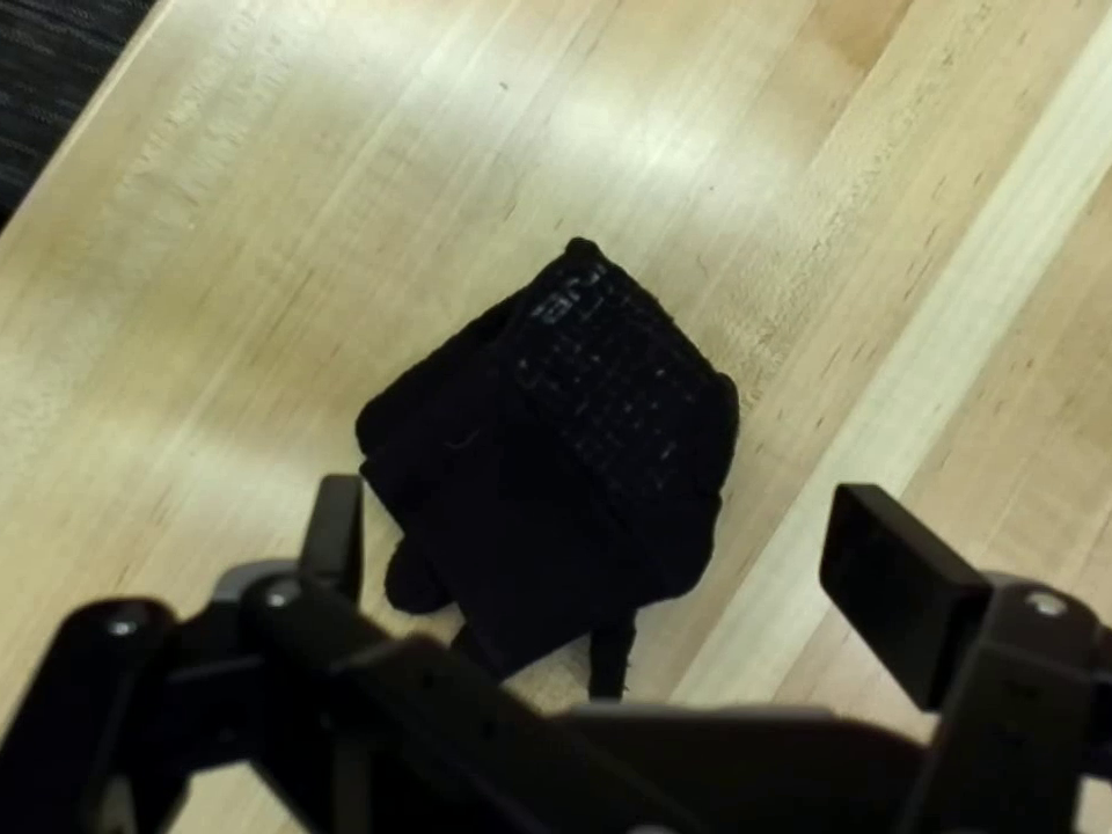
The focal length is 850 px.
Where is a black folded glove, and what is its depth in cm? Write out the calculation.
Location: (558, 497)
Edge pixels: (436, 613), (687, 338)
Span in the image = √((687 − 436)² + (613 − 338)²) = 372 px
Real span ≈ 11.2 cm
Depth = focal length × real span ÷ span in the image = 850 × 11.2 ÷ 372 = 25.6 cm
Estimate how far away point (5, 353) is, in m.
0.275
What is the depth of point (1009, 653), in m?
0.096
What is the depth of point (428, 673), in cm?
9.0
